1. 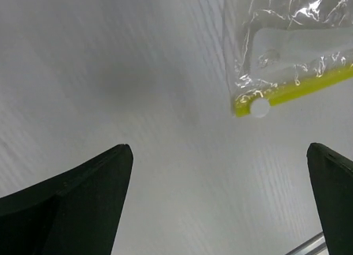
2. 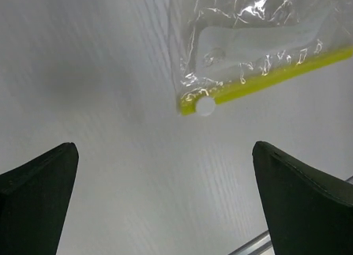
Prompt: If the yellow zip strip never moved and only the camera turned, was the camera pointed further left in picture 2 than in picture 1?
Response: no

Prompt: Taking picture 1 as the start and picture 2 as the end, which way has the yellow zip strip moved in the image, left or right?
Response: left

